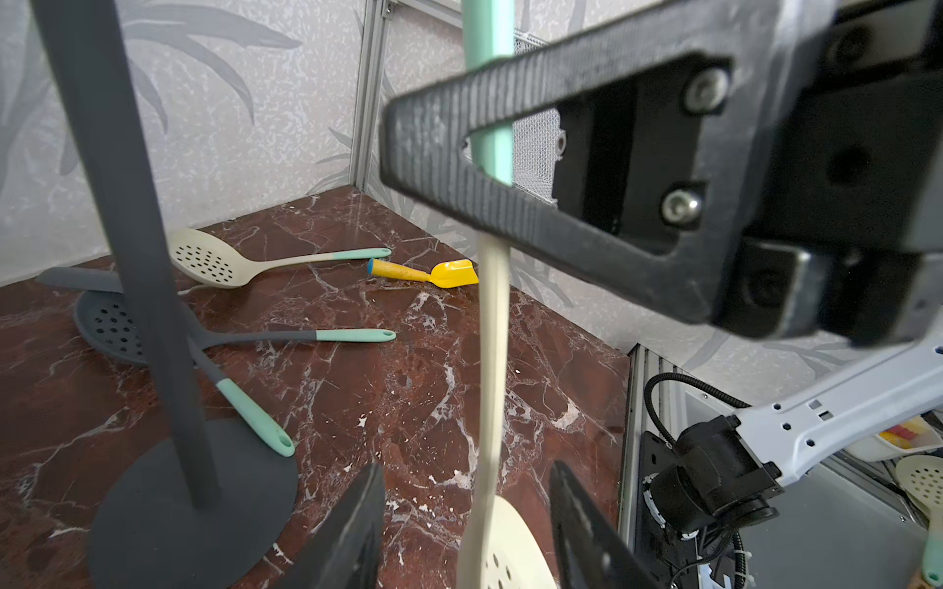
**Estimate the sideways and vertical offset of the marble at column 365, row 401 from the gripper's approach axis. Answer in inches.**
5.0in to the left and 8.0in down.

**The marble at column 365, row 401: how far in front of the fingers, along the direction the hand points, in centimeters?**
24.1cm.

